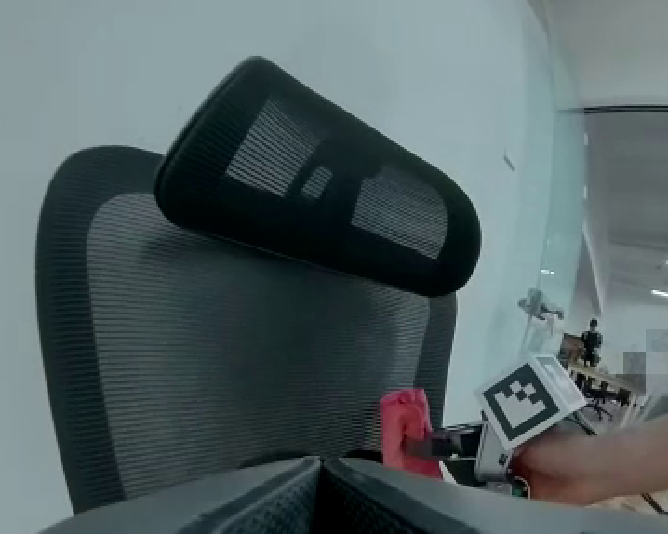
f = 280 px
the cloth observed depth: 29.7cm
